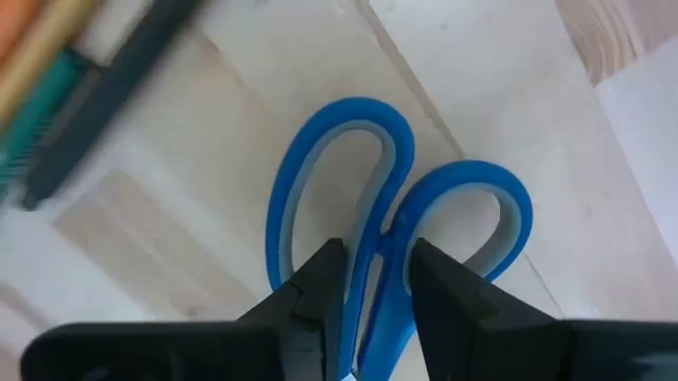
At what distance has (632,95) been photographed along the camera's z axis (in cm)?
10.9

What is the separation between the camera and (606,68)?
10.6 cm

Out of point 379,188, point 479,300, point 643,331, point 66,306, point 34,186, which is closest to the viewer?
point 643,331

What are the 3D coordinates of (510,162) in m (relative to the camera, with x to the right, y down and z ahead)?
(0.059, -0.010, 0.117)

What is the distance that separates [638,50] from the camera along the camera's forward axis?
0.343 feet

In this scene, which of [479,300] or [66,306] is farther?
[66,306]

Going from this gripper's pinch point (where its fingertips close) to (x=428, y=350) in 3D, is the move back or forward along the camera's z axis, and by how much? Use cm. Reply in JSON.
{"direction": "back", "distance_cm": 2.7}

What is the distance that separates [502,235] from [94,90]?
5.31 inches

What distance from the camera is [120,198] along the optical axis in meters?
0.121

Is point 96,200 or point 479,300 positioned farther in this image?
point 96,200

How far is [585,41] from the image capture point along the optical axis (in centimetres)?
10.4

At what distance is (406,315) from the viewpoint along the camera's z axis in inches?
4.16

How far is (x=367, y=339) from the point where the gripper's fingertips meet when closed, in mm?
29

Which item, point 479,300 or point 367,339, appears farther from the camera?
point 367,339

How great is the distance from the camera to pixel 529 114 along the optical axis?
0.111m

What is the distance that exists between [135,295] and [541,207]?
159mm

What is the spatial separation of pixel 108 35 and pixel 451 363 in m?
0.128

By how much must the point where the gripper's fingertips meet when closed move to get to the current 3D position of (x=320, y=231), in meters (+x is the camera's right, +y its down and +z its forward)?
(-0.017, -0.004, 0.017)

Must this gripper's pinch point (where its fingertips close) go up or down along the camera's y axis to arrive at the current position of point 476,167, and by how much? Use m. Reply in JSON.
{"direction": "up", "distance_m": 0.025}

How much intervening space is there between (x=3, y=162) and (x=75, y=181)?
0.067 ft

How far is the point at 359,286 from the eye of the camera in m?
0.103

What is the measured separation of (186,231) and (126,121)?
43 mm

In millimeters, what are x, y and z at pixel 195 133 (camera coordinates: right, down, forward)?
(-48, -20, 113)

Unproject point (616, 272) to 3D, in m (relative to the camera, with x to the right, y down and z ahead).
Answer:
(0.109, 0.031, 0.133)

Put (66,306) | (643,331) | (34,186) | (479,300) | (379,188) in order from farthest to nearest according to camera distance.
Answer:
1. (66,306)
2. (34,186)
3. (379,188)
4. (479,300)
5. (643,331)

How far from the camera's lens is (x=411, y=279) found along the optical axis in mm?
94

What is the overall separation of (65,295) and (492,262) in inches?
6.40
